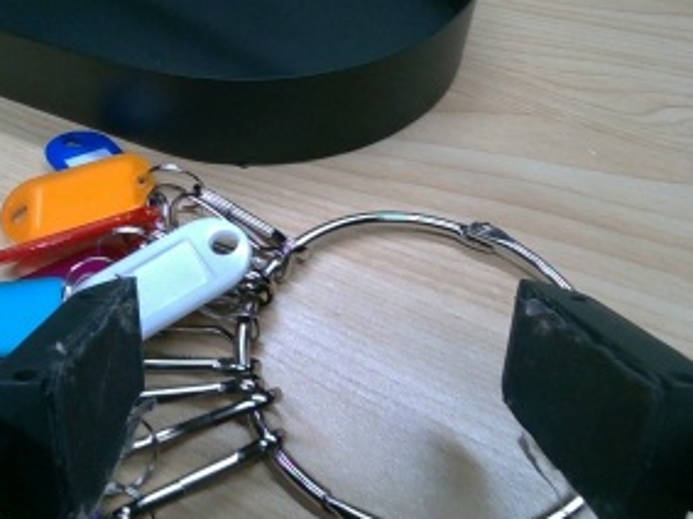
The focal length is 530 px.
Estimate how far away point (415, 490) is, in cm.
11.2
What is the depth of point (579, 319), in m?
0.078
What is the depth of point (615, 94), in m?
0.185
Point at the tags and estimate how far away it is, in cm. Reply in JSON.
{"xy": [74, 194], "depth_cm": 15.0}
